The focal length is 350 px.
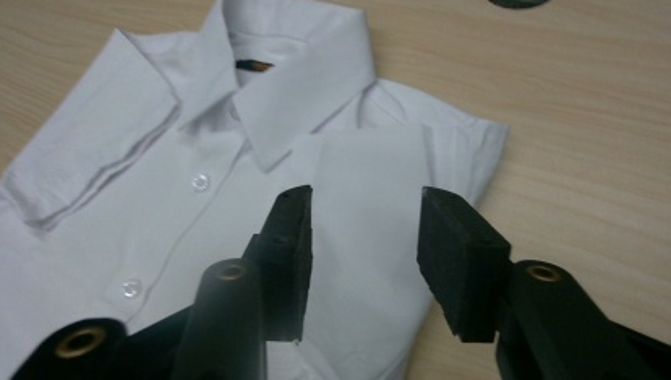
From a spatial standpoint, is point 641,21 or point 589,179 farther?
point 641,21

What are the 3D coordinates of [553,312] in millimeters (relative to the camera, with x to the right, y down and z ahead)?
(37, 21, 60)

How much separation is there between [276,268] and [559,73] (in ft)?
0.711

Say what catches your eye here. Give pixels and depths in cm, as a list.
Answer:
- folded-in sleeve (373,182): 19.9 cm

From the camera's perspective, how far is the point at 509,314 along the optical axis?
0.070m

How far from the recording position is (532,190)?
0.183m

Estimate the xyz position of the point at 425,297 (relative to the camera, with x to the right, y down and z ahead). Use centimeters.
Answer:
(4.3, 5.2, 17.0)

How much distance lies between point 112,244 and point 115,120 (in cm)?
10.2

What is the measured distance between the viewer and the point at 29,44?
1.098 feet

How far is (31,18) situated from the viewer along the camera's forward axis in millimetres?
355

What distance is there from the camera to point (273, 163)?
21.3 centimetres

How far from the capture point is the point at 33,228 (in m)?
0.236

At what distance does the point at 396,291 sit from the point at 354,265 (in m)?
0.025

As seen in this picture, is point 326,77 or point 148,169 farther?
point 148,169

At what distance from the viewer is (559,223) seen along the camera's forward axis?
0.173 metres

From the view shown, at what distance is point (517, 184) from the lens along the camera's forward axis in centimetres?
18.5

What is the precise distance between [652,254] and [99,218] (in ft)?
1.006

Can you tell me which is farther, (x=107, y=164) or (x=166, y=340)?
(x=107, y=164)
